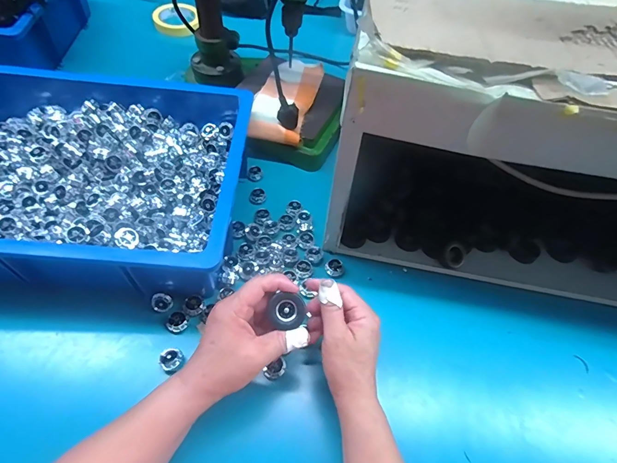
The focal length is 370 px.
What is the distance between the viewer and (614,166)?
1.098ft

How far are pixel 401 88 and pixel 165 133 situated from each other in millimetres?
361

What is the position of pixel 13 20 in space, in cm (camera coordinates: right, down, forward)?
(-48.8, -35.0, 60.7)

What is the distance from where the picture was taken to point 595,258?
54.4 cm

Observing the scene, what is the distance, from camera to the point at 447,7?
368mm

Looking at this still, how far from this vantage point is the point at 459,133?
33.0cm

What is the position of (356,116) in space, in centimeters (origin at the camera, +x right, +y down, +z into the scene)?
(4.4, -10.6, 33.7)

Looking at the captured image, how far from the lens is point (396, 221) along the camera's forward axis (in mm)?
523

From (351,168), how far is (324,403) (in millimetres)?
262

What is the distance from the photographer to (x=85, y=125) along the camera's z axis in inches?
20.21

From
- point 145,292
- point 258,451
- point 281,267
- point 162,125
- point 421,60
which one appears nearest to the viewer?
point 421,60

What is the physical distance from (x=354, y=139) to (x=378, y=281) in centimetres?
21.9

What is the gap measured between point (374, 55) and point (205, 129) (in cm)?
33.4

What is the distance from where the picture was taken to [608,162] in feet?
1.088

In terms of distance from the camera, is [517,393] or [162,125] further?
[162,125]

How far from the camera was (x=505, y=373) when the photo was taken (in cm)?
47.1

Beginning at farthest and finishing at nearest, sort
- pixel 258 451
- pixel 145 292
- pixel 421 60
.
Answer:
pixel 145 292 → pixel 258 451 → pixel 421 60

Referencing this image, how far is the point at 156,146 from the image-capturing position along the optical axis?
0.515m

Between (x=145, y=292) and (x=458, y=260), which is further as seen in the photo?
(x=458, y=260)

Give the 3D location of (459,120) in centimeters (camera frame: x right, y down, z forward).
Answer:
(13.3, -9.8, 32.3)

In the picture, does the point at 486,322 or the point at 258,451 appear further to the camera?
the point at 486,322

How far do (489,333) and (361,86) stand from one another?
1.224ft

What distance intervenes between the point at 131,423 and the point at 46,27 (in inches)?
27.17
